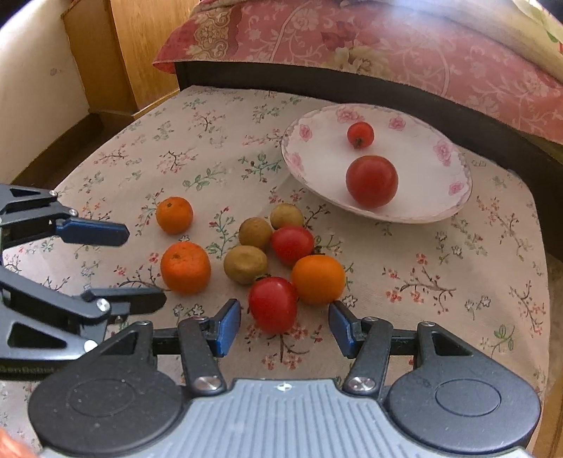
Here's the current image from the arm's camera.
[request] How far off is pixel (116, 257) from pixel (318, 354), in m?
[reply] About 0.184 m.
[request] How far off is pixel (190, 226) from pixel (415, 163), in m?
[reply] About 0.228 m.
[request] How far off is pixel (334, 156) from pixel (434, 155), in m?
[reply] About 0.111 m.
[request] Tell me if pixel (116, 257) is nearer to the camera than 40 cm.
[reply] Yes.
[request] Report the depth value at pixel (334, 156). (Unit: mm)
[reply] About 249 mm.
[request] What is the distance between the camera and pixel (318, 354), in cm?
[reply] About 15.2 cm.
